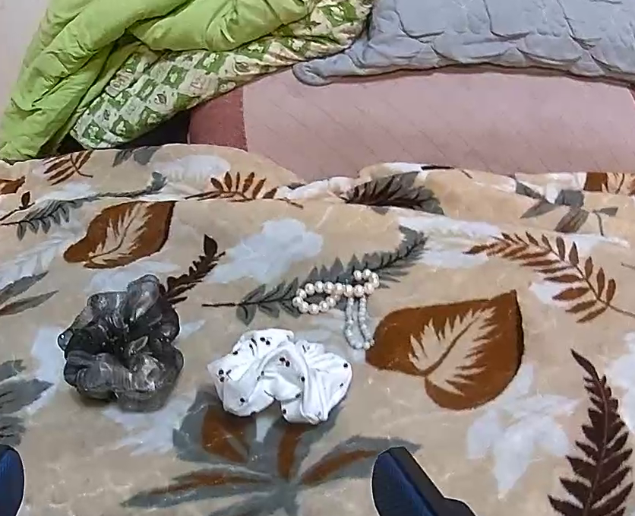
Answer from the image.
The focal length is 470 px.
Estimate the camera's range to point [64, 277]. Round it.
Roughly 46 centimetres.
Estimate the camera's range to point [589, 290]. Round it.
Roughly 41 centimetres.
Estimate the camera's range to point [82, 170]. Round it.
Roughly 67 centimetres.
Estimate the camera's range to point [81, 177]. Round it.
Roughly 67 centimetres.
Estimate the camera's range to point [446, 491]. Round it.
Roughly 24 centimetres.
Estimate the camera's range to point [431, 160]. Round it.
Roughly 63 centimetres.
